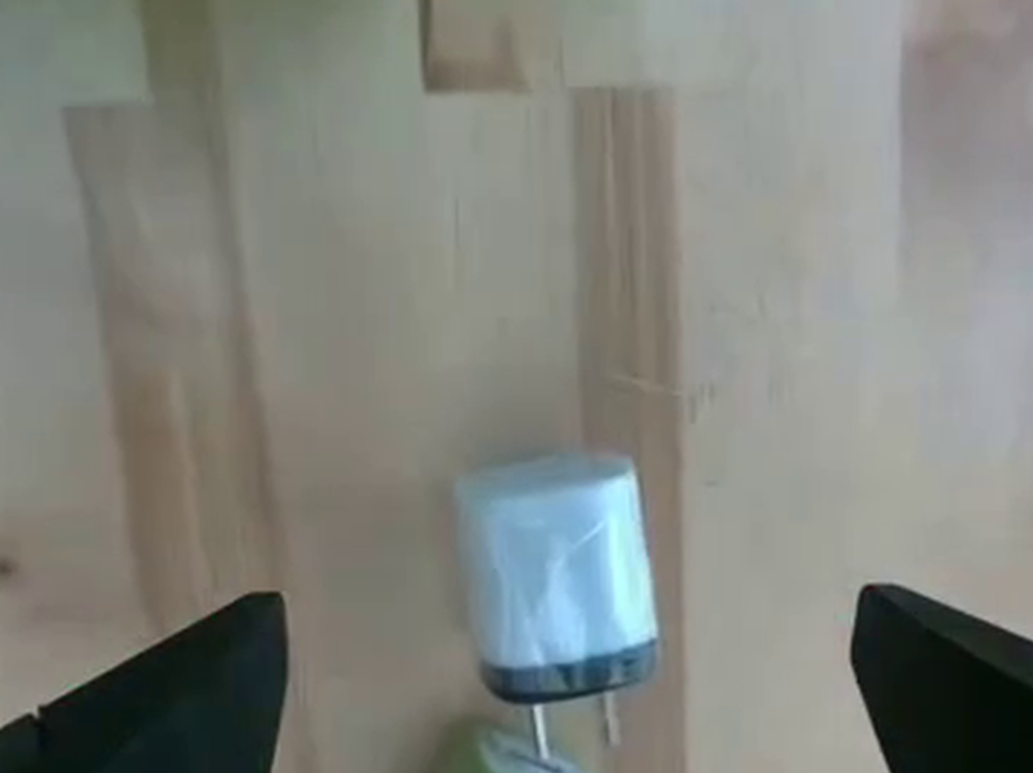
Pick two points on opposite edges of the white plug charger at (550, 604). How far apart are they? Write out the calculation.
Physical size ≈ 2.9 cm
Edge pixels: (472, 615), (649, 591)
Apparent size = √((649 − 472)² + (615 − 591)²) = 179 px
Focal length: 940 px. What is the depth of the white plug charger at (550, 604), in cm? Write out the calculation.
Depth = focal length × physical size ÷ apparent size = 940 × 2.9 ÷ 179 = 15.2 cm
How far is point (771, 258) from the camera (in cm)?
17.3
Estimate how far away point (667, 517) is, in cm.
17.8
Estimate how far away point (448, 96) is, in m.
0.157
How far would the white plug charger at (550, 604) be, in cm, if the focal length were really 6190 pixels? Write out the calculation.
Depth = focal length × physical size ÷ apparent size = 6190 × 2.9 ÷ 179 = 100.3 cm
